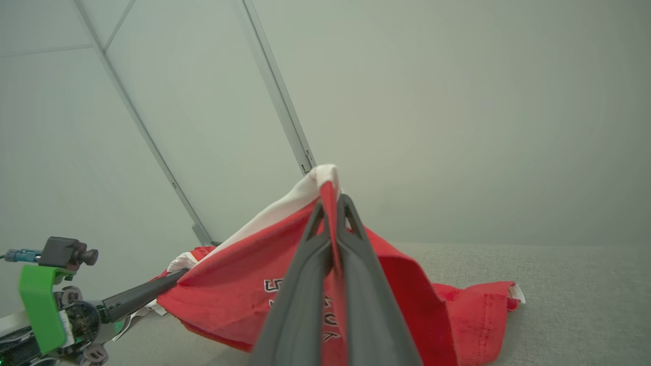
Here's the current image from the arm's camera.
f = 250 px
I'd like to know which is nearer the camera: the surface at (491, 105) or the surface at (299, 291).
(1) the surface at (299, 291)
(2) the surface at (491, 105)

(1) the surface at (299, 291)

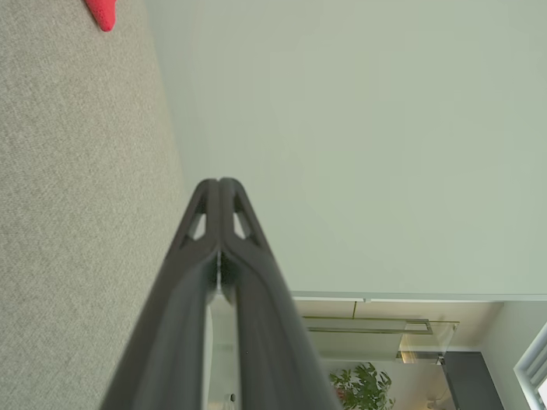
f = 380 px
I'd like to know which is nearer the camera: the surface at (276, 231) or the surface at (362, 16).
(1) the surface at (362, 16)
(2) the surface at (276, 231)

(1) the surface at (362, 16)

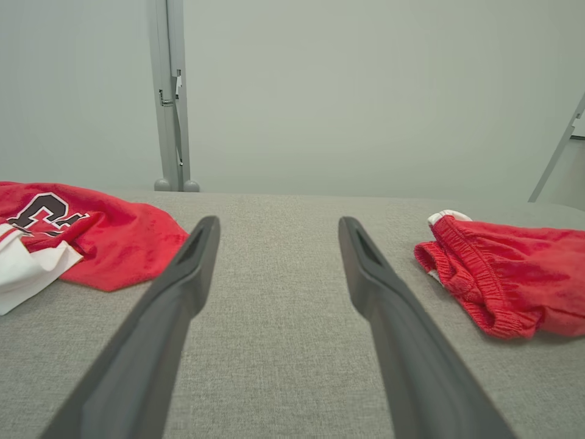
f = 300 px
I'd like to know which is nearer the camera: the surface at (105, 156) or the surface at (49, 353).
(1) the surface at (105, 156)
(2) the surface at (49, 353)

(2) the surface at (49, 353)

